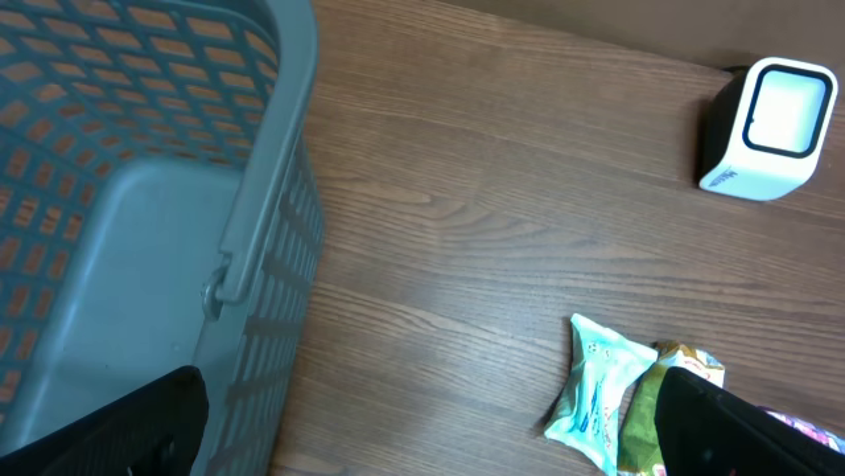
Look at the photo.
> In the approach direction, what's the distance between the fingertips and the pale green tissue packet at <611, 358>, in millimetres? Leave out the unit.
244
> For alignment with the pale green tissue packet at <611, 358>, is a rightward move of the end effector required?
yes
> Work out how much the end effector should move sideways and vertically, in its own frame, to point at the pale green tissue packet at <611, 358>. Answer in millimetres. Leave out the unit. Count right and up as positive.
[178, -208]
